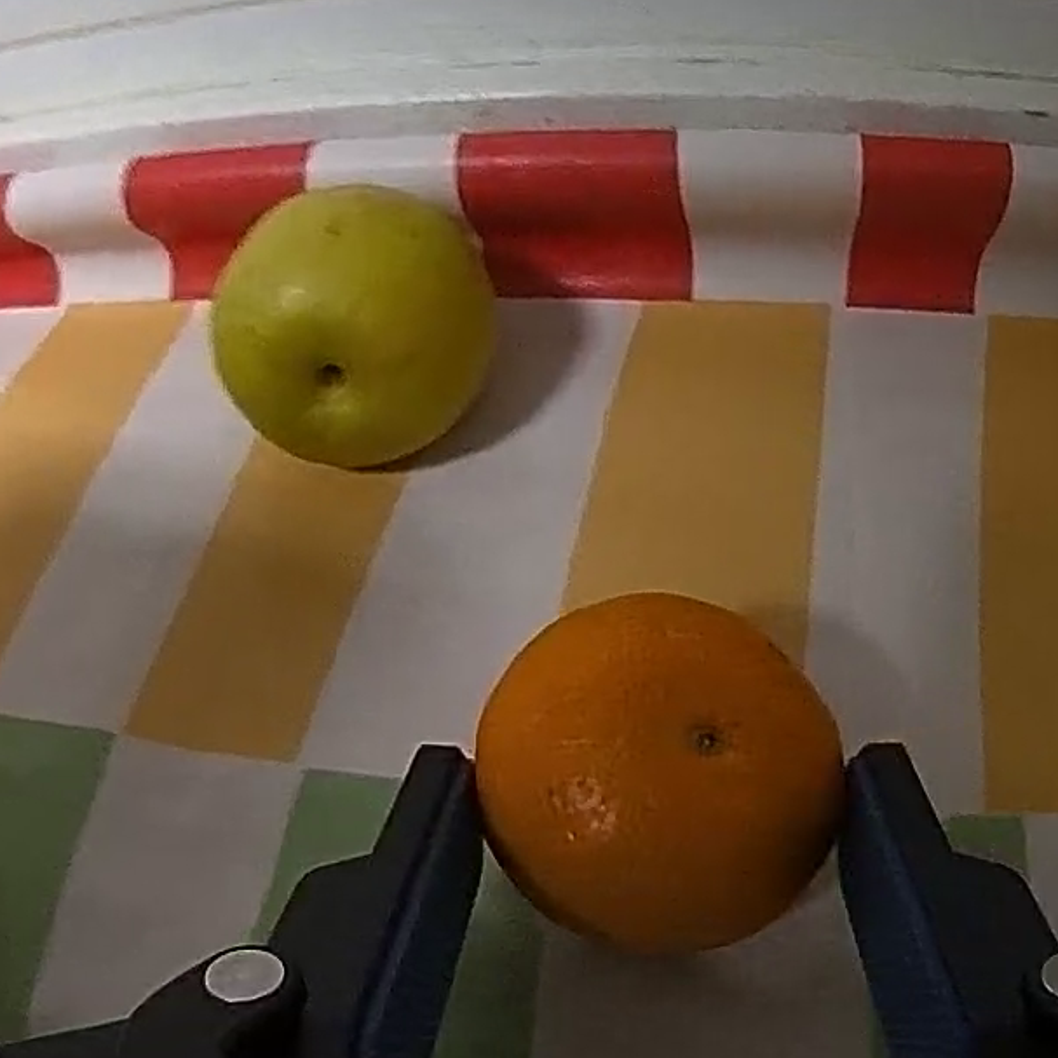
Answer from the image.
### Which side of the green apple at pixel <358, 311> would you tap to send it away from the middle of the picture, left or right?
Right

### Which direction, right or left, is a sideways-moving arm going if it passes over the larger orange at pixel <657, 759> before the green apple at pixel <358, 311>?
Left

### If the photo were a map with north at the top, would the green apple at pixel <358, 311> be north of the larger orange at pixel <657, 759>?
Yes

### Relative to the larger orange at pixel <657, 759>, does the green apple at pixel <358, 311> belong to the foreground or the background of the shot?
The background

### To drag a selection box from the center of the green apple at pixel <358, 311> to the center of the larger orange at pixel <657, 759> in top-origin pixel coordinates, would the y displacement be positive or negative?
Positive

